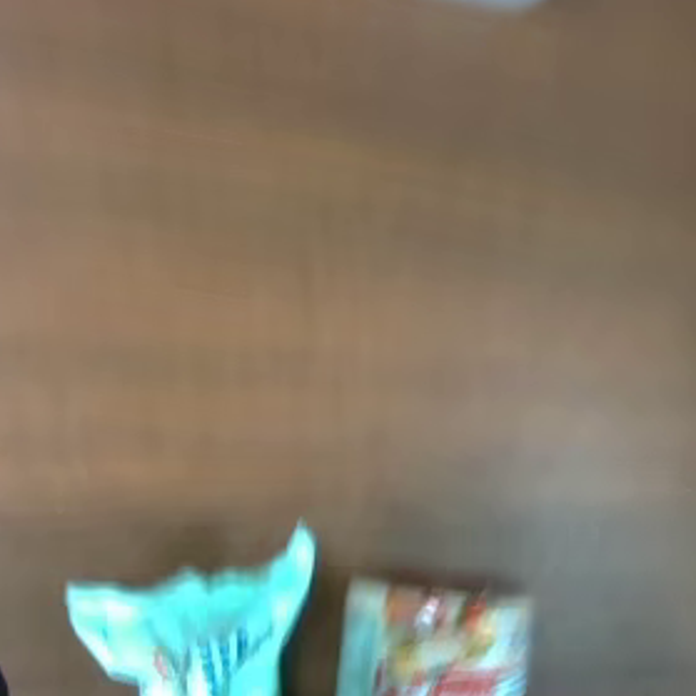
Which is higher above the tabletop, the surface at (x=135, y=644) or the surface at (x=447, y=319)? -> the surface at (x=135, y=644)
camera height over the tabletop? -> 12.2 inches
